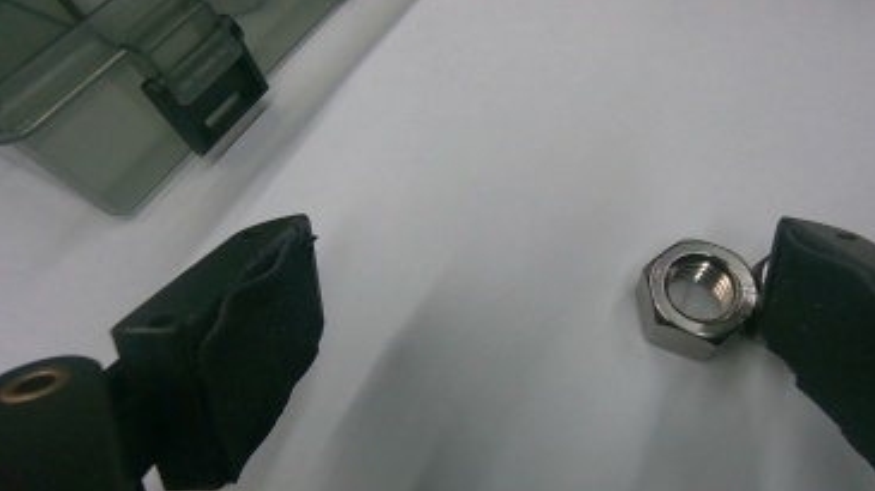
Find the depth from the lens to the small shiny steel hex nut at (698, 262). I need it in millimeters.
around 110 millimetres

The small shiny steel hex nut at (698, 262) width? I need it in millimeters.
around 24 millimetres

